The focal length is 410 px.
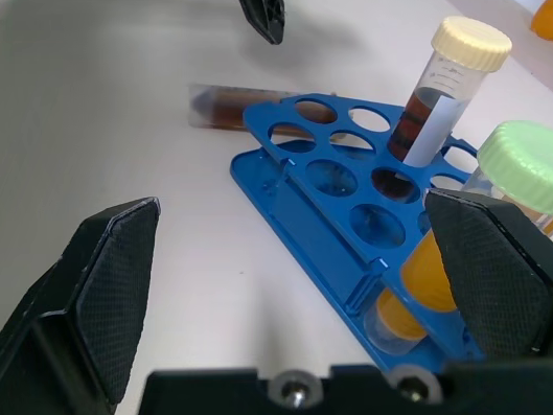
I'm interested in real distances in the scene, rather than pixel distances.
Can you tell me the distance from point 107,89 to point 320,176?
0.559 feet

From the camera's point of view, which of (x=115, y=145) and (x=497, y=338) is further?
(x=115, y=145)

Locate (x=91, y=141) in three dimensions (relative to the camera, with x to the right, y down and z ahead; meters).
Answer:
(-0.113, -0.041, 0.249)

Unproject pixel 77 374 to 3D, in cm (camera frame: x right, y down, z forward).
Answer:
(-3.1, 2.6, 6.4)

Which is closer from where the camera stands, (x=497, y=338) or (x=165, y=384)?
(x=165, y=384)

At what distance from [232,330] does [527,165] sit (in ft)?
0.444

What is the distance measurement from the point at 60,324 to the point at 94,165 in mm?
198

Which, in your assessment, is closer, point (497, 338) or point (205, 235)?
point (497, 338)

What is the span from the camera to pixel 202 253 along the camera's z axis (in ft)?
0.711

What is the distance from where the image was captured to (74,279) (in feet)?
0.207

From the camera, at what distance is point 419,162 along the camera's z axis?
0.766 feet

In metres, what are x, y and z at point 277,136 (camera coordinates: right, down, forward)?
(0.000, -0.041, 0.240)

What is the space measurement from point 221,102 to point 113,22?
0.448 ft

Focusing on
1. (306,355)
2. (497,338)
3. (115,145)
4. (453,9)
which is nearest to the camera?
(497,338)

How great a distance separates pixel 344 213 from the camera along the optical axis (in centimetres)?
19.1

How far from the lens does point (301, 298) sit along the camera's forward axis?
0.215m

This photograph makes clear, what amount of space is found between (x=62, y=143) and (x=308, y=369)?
0.618ft

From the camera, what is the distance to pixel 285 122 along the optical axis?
23.1 centimetres

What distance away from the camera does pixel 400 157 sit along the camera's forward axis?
9.27 inches

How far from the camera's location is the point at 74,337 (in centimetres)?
6.1

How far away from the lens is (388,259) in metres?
0.176

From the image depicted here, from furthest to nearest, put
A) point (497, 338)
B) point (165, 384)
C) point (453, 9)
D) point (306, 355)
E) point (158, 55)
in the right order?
point (453, 9) → point (158, 55) → point (306, 355) → point (497, 338) → point (165, 384)

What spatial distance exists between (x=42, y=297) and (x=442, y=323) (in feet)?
0.460
